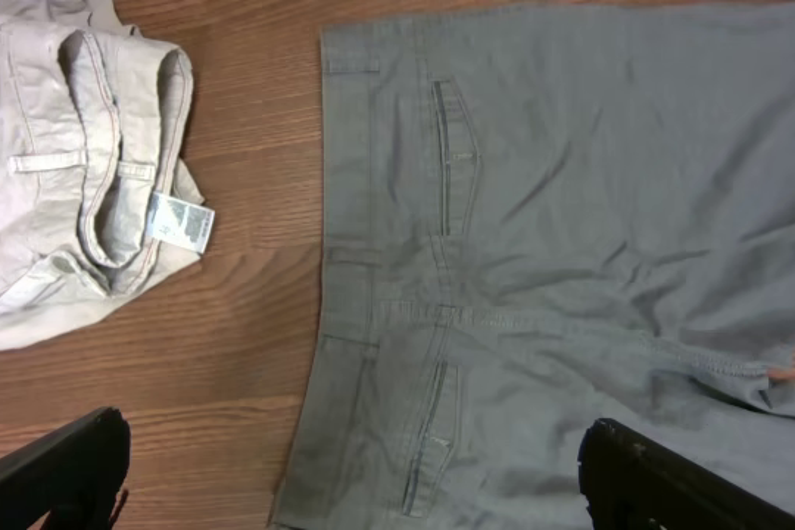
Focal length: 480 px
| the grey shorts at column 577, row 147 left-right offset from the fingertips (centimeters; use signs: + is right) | 18.6 |
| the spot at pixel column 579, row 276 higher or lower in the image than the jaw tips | higher |
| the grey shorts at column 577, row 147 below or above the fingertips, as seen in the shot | above |
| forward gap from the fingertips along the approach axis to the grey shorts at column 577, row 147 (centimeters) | 33.8 |
